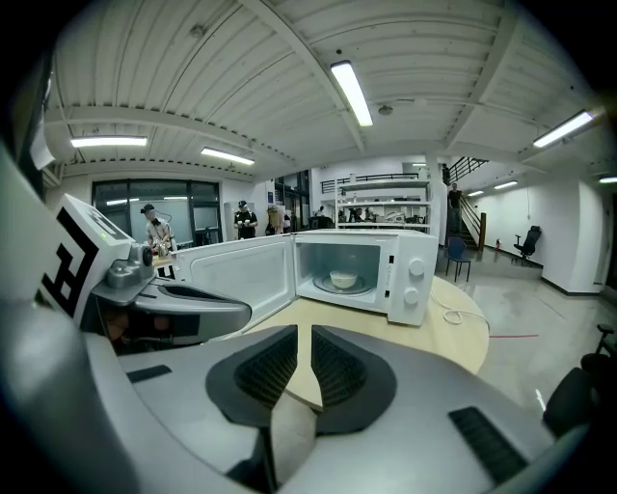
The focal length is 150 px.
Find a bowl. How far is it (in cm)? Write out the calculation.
Pixel: (342, 281)
Endpoints: (331, 278), (355, 283)
Apparent size = √((355 − 331)² + (283 − 278)²) = 25 px
True size ≈ 9.0 cm
Depth = focal length × true size / apparent size = 150 × 9.0 / 25 = 54.0 cm
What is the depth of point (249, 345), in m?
0.07
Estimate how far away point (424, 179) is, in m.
2.15
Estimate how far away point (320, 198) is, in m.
5.33
